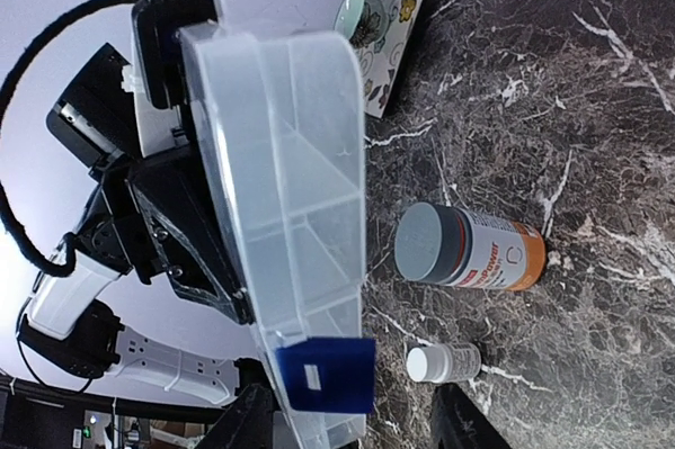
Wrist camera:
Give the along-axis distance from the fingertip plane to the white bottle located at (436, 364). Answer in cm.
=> Approximately 13.8 cm.
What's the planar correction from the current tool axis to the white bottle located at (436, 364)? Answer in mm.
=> Right by 67 mm, down by 145 mm.
